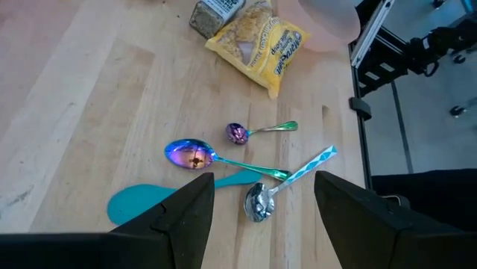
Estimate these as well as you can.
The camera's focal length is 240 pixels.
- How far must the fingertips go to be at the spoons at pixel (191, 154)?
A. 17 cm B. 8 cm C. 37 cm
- A
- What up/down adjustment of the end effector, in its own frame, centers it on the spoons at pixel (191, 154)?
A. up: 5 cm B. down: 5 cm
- B
